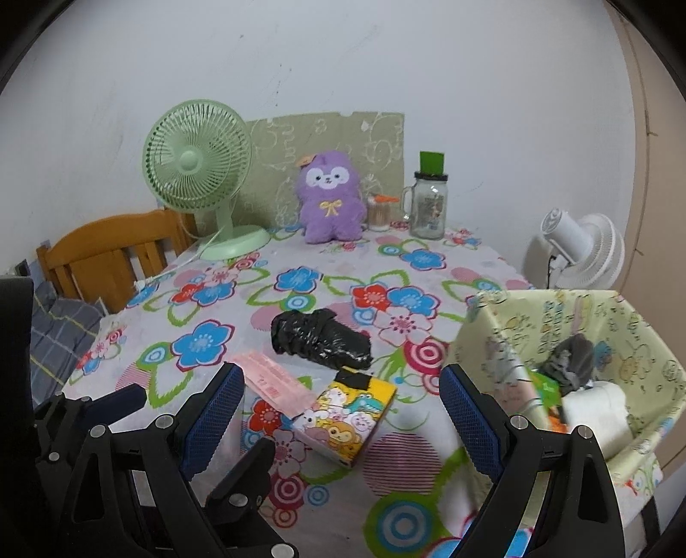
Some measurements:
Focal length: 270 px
(1) If the purple plush toy and the yellow cartoon-animal packet @ (337,427) swapped places, would the purple plush toy end up farther from the camera than it is now?
Solution: No
(2) To bring the camera into contact with one of the yellow cartoon-animal packet @ (337,427) or the purple plush toy, which needs more travel?
Solution: The purple plush toy
